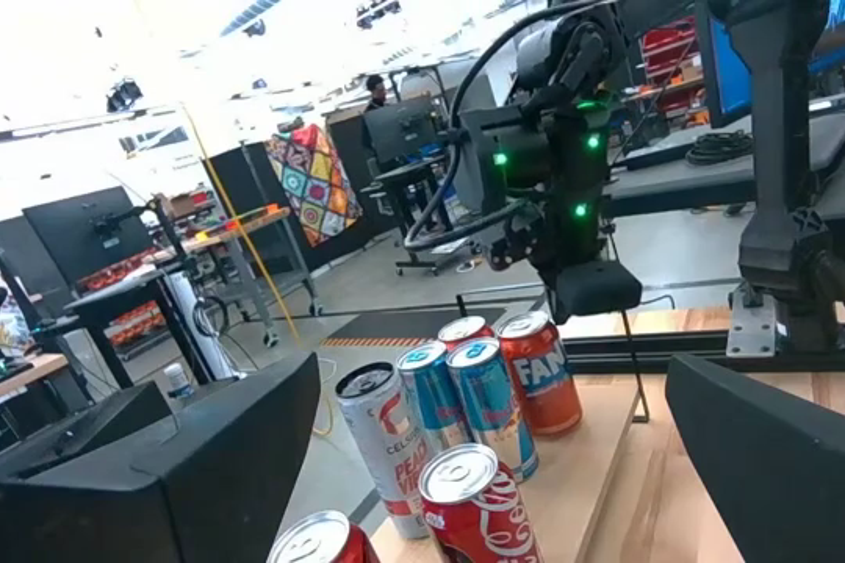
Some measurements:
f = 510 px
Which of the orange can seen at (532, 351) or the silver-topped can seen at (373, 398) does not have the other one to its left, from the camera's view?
The silver-topped can
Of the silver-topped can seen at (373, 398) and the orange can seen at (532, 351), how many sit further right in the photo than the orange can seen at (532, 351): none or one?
None
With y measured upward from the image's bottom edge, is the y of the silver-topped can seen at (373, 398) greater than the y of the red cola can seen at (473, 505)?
Yes
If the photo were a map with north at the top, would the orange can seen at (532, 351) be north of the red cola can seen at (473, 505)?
Yes
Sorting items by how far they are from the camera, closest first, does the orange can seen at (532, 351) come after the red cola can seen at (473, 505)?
Yes
